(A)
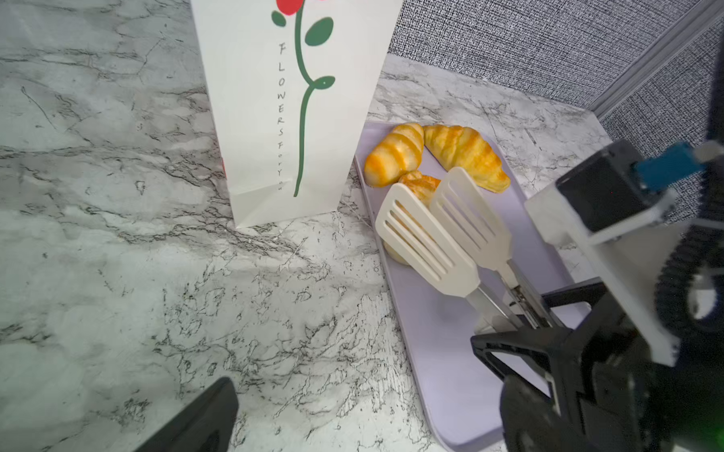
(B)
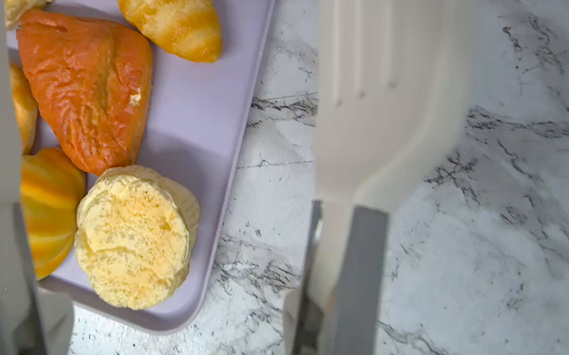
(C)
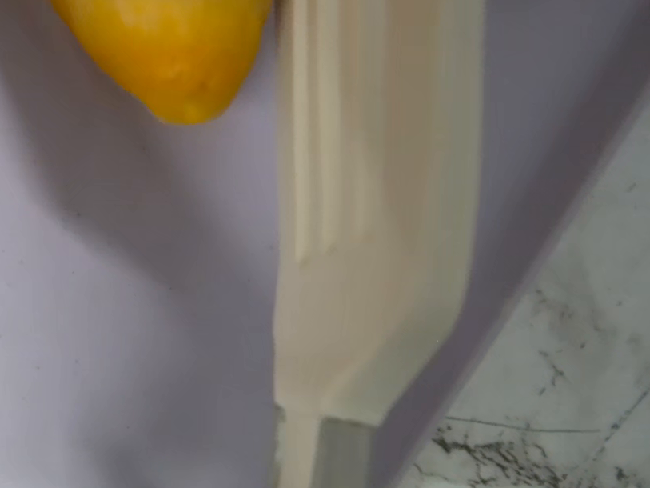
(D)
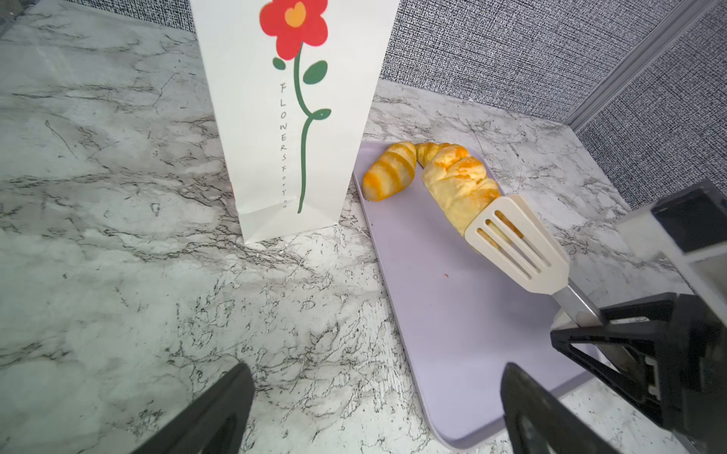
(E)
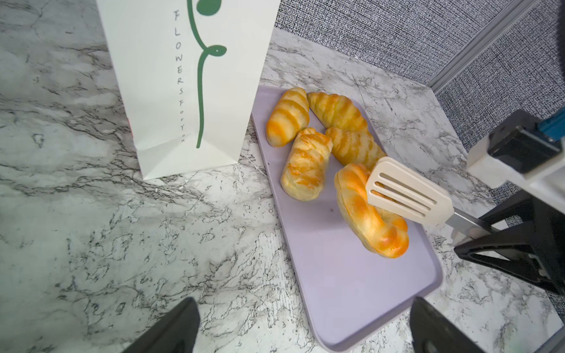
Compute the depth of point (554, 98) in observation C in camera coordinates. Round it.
0.15 m
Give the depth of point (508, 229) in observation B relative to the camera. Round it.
0.30 m
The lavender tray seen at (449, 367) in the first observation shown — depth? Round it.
0.27 m
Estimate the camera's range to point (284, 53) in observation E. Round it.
0.48 m
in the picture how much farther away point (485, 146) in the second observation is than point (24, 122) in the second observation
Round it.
0.06 m
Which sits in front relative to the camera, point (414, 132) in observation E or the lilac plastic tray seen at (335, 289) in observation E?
The lilac plastic tray seen at (335, 289) in observation E
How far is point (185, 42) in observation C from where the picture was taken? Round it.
0.08 m
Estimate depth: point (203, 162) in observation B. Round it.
0.27 m
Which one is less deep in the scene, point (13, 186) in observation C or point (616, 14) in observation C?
Point (13, 186) in observation C
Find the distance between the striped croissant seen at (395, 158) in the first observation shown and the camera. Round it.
0.34 m
